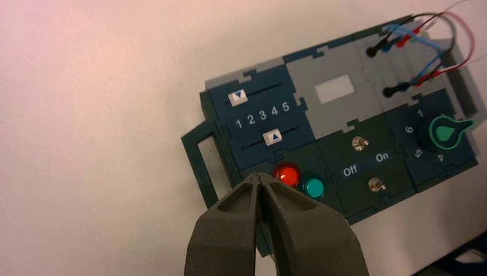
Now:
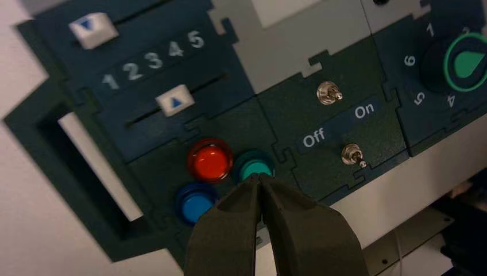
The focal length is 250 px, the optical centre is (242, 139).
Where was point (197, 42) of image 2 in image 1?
[286, 108]
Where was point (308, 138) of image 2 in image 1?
[346, 170]
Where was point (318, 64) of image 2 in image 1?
[352, 126]
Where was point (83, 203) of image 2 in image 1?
[210, 192]
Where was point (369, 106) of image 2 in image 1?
[385, 154]
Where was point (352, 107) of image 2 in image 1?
[374, 154]
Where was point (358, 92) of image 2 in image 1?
[377, 145]
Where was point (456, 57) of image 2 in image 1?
[437, 129]
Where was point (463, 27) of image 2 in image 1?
[441, 113]
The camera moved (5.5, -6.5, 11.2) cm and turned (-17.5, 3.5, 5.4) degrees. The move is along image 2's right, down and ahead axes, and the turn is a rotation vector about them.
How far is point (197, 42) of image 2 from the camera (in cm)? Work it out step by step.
Same point in image 1: (286, 108)
Lens distortion: small
With the camera's turn undone = (286, 108) rotated by (17.5, -3.5, -5.4) degrees = (266, 22)
Parallax in x = 266 - 197 = 69 px
Pixels from centre = 266 - 242 = 24 px
Depth = (focal length * move right - pixels from centre * move ahead) / parallax = (250 * 5.5 - 24 * 11.2) / 69 = (1375 - 268.8) / 69 = 1106.2 / 69 = 16.0 cm
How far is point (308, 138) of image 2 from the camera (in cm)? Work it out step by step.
Same point in image 1: (346, 170)
Lens distortion: small
With the camera's turn undone = (346, 170) rotated by (17.5, -3.5, -5.4) degrees = (329, 84)
Parallax in y = 84 - 138 = -54 px
Pixels from centre = 84 - 139 = -55 px
Depth = (focal length * move down - pixels from centre * move ahead) / parallax = (250 * (-6.5) - (-55) * 11.2) / (-54) = (-1625 - (-616)) / (-54) = -1009 / (-54) = 18.7 cm
